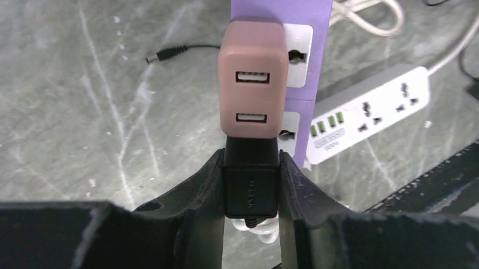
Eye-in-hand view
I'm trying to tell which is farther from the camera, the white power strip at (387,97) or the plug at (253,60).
The white power strip.
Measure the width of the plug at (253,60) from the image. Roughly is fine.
3 centimetres.
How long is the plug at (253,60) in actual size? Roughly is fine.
5 centimetres.
